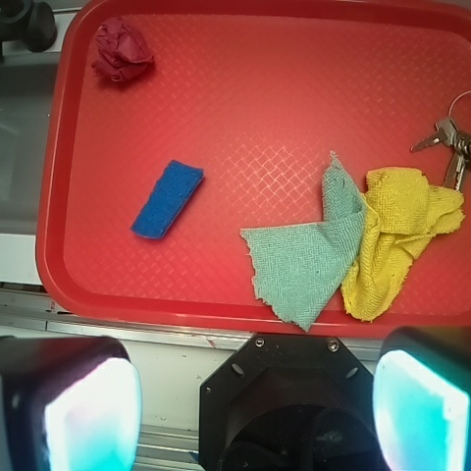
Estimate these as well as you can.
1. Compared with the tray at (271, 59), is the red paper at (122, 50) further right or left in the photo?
left
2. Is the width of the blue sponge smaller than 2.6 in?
yes
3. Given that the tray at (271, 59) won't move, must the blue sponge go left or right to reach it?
right
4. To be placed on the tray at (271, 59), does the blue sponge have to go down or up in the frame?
up
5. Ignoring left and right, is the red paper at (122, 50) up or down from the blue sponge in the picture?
up
